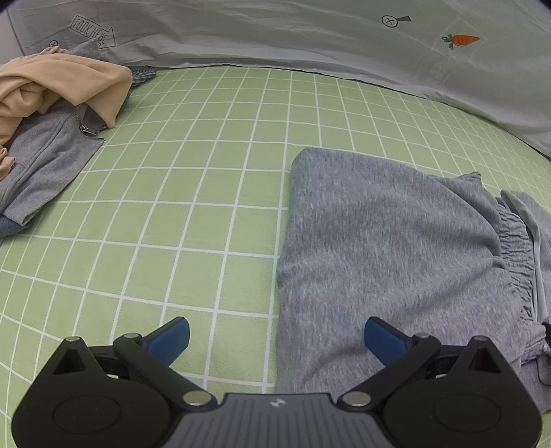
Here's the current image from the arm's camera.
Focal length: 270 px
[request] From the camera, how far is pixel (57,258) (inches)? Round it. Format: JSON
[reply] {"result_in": 8}
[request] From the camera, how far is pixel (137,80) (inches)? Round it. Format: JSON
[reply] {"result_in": 16}
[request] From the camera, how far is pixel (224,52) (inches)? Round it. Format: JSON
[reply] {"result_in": 17}
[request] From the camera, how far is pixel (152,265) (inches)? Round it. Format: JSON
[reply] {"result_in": 8}
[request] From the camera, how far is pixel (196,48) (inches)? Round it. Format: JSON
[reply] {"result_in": 17}
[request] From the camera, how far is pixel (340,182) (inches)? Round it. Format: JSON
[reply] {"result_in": 8}
